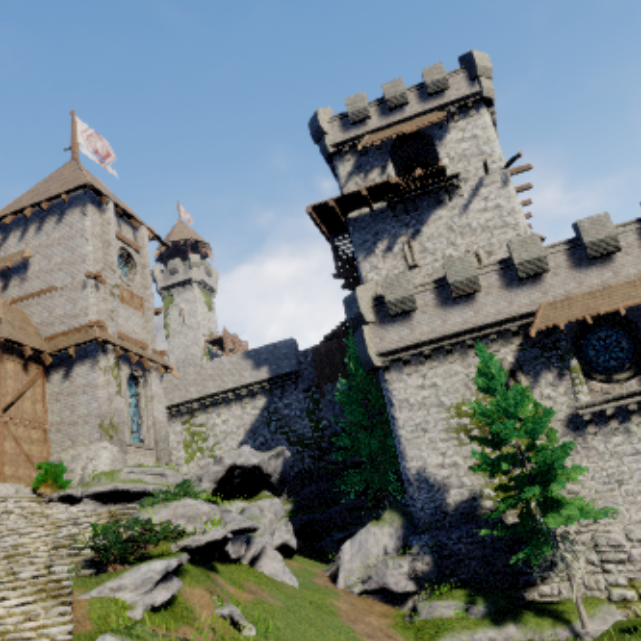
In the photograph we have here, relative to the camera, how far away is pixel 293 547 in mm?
29993

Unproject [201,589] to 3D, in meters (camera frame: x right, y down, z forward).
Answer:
(-3.26, 7.35, 16.66)

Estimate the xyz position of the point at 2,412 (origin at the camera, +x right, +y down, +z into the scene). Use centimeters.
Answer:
(-1413, 411, 2725)

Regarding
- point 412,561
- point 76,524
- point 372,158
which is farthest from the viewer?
point 372,158

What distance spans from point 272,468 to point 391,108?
75.8ft

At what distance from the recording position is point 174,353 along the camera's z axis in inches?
2969

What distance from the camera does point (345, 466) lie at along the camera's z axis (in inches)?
1632

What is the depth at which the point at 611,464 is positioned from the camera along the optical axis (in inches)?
974

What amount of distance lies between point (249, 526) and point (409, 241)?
2040 centimetres

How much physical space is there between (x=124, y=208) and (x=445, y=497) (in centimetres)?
2400

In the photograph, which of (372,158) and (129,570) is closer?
(129,570)

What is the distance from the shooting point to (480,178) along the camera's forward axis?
1428 inches

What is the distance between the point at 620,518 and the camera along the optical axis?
24.1 meters

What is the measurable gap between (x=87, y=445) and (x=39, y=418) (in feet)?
9.29

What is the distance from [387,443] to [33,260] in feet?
74.2

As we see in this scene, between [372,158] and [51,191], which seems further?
[372,158]

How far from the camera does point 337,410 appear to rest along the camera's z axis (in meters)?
42.8

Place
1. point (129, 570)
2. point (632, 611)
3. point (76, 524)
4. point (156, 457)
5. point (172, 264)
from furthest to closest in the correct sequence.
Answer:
point (172, 264), point (156, 457), point (632, 611), point (76, 524), point (129, 570)

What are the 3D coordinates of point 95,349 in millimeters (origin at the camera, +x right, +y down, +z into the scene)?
(-11154, 1437, 30394)

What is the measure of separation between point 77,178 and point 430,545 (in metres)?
26.9

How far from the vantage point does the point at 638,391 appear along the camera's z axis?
24746 mm

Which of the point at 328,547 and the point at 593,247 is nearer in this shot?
the point at 593,247

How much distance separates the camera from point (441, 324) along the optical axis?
28.3 m
